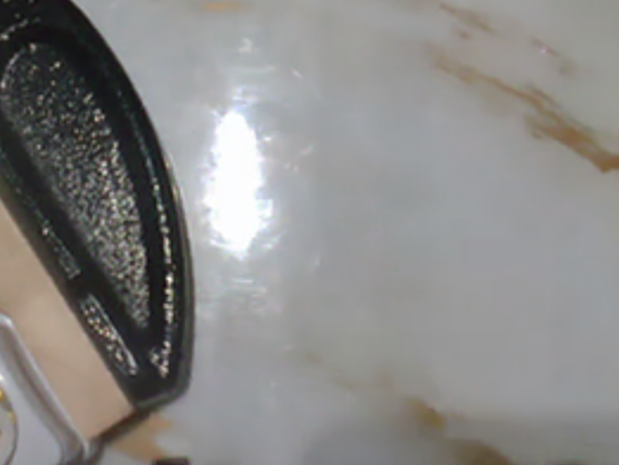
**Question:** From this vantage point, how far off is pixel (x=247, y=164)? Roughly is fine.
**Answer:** About 29cm from the camera.

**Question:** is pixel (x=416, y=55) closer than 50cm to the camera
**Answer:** yes

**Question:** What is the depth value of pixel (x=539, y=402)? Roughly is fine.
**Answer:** It's 29cm away.

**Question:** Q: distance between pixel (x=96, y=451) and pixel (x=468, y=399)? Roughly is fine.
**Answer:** Close to 10cm.

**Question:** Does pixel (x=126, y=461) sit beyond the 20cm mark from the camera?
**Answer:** yes

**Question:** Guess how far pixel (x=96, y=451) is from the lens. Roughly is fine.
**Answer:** Pixel (x=96, y=451) sits about 29cm away.

